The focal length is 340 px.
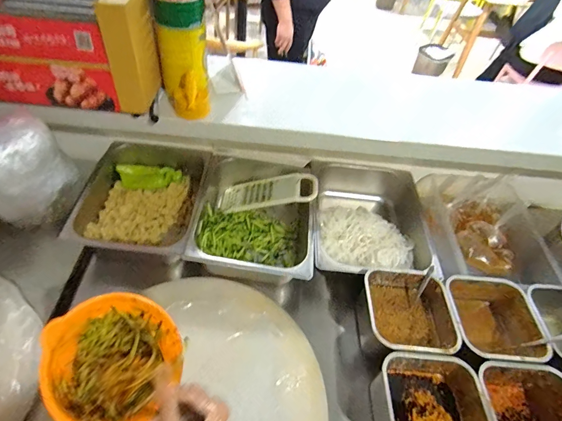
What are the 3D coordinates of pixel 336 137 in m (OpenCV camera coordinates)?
(0.124, -0.167, 0.788)

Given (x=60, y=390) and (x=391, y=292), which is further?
(x=391, y=292)

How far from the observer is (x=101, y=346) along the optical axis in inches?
19.80

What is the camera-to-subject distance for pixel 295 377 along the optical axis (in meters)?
0.623

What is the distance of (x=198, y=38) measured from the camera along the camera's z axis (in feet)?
2.226

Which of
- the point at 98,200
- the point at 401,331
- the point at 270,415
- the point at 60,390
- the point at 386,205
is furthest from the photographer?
the point at 386,205

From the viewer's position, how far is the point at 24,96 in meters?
0.649

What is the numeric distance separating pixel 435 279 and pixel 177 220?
1.930ft

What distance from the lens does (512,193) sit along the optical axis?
927mm

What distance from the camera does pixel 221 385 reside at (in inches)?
23.45

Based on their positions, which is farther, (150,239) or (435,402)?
(150,239)

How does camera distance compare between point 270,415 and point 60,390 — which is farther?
point 270,415

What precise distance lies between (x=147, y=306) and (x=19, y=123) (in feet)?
1.388

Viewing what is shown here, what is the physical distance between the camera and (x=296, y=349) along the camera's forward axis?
2.158 ft

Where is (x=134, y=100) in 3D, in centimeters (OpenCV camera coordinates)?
(-29.4, -22.1, 66.6)

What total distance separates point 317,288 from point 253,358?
0.215 m

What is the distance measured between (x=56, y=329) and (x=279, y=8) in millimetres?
1638

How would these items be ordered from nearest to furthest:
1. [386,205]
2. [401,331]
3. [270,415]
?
1. [270,415]
2. [401,331]
3. [386,205]

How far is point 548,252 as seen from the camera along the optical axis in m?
0.807

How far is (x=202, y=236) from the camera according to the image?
0.779 m

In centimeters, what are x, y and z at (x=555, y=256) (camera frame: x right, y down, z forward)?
(60.1, 10.1, 79.2)

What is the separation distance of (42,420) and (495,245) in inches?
39.13

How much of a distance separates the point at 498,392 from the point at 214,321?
21.15 inches
